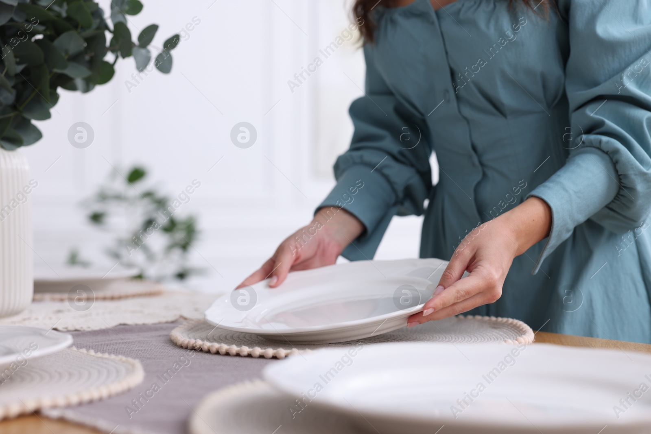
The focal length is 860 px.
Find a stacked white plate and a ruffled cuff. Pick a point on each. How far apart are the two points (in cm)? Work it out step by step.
Stacked white plate: pixel (330, 302), depth ~ 93.6 cm
Ruffled cuff: pixel (576, 195), depth ~ 96.1 cm
Offset in the image plane ~ 30.0 cm
Depth offset = 96.1 - 93.6 = 2.5 cm
Distance = sqrt(offset in the image plane**2 + depth offset**2) = sqrt(30.0**2 + 2.5**2) = 30.1 cm
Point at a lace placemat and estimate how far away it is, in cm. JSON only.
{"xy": [417, 333], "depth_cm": 88.0}
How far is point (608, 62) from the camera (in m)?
1.021
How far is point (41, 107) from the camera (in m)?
0.940
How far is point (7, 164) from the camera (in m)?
0.895
